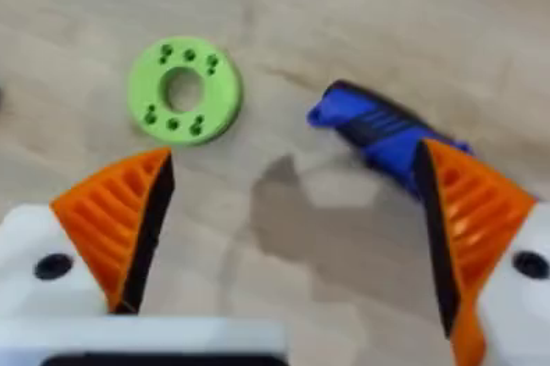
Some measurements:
**Question:** Would a 2 in slot accommodate the lime-green round disc at (180, 53) widthwise? Write 1 for yes and 0 for no.
**Answer:** 0

